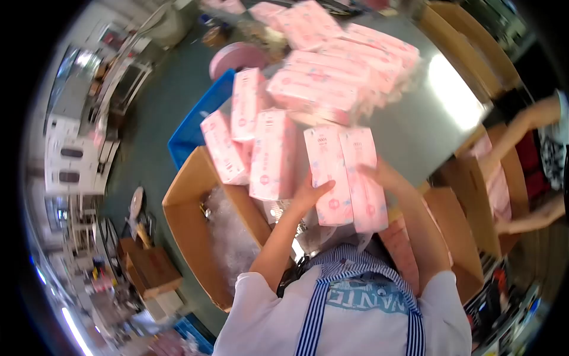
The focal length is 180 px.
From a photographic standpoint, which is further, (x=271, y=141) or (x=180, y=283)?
(x=180, y=283)

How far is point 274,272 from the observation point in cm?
37.9

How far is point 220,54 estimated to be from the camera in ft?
3.492

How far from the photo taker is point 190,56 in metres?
1.653

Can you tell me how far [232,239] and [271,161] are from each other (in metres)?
0.487

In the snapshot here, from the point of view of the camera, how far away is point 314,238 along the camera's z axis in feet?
1.885

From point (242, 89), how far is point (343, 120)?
0.335 metres

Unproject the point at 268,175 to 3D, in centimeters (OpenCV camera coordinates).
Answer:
(-8.9, -2.5, 48.1)

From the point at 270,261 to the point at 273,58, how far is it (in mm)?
731

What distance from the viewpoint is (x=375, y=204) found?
417mm

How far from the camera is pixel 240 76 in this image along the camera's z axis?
513mm

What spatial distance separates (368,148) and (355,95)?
0.515ft

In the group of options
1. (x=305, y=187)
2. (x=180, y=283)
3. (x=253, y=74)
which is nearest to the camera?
(x=305, y=187)

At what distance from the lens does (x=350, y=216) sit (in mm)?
430

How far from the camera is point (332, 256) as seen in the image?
0.479 meters

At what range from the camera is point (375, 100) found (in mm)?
527

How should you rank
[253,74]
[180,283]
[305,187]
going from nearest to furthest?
[305,187]
[253,74]
[180,283]

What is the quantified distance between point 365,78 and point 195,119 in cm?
118.8

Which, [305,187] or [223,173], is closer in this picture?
[305,187]

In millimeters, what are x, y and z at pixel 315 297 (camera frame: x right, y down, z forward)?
(21, 170, 238)

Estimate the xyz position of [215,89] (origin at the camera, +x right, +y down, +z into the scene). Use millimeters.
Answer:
(-595, -667, 1041)

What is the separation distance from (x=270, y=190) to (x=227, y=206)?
46.2 centimetres
